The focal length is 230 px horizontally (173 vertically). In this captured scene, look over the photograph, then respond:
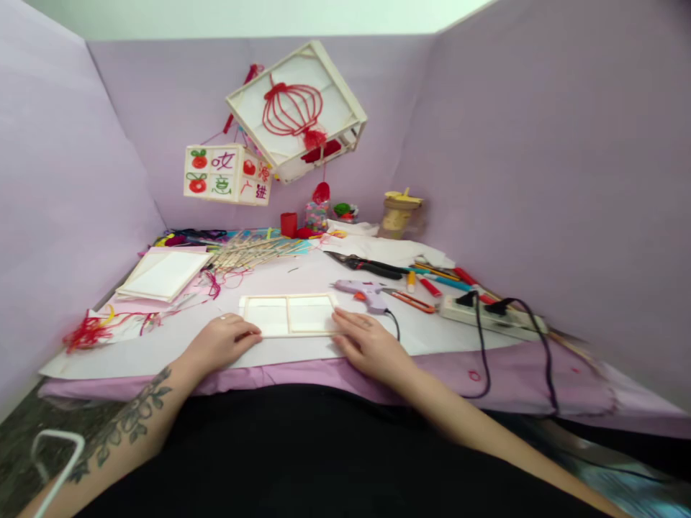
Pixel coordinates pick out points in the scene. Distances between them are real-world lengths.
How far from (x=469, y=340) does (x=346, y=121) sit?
21.02 inches

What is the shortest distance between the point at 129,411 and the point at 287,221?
0.643m

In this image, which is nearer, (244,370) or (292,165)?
(244,370)

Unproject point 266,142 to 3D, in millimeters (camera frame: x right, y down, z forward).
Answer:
(-152, -304, 417)

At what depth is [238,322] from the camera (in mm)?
321

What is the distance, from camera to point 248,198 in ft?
1.612

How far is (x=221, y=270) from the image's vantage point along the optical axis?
1.645 feet

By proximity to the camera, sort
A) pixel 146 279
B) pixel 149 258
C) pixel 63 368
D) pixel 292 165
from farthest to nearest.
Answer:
1. pixel 292 165
2. pixel 149 258
3. pixel 146 279
4. pixel 63 368

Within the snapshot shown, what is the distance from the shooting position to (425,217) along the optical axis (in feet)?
2.280

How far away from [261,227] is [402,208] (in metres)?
0.439

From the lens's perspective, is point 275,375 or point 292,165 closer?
point 275,375

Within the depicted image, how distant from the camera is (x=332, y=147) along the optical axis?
51.7 centimetres

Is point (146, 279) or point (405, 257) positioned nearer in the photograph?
point (146, 279)

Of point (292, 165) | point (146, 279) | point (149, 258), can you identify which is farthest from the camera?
point (292, 165)

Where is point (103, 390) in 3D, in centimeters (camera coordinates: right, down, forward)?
(-32.8, 24.6, 22.8)

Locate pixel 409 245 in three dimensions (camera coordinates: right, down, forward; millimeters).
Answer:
(154, -47, 676)

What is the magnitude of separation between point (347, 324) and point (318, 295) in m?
0.124

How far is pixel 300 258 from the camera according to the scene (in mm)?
608

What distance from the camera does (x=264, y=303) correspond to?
426 mm

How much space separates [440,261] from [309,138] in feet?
1.522

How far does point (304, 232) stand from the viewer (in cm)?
72.9

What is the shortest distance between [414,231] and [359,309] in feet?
1.218

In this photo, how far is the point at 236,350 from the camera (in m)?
0.295
